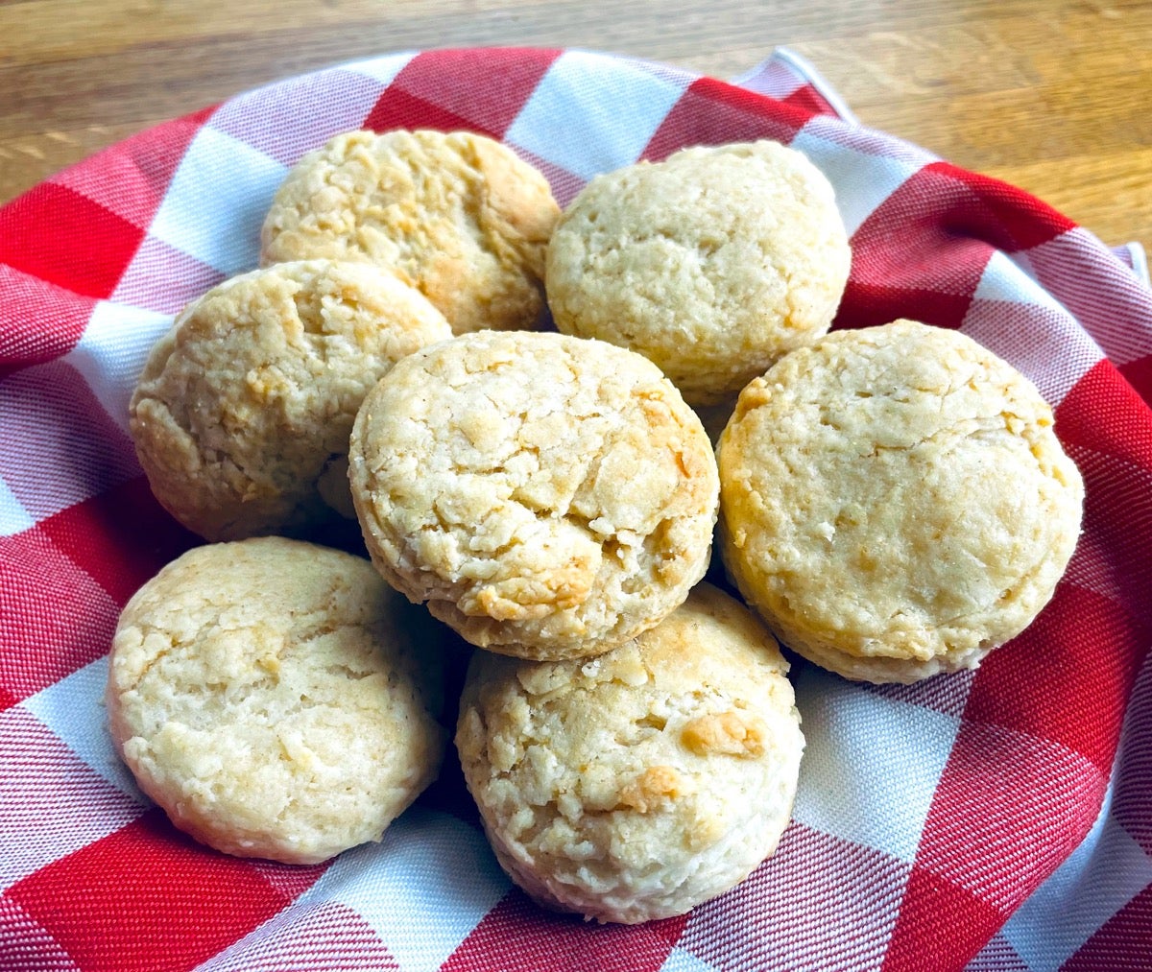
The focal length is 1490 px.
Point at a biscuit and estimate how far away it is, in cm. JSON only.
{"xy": [536, 489], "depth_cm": 25.7}
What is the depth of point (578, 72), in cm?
36.5
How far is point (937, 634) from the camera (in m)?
0.269
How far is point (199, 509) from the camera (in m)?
0.308
